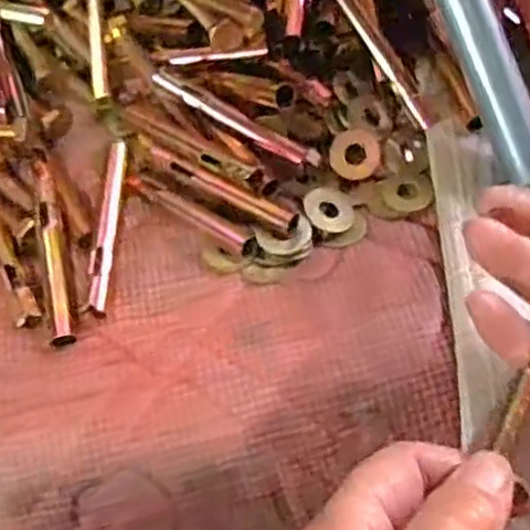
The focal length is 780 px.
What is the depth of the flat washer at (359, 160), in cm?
38.3
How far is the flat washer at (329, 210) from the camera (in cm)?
36.4
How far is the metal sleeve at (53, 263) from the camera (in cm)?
35.0
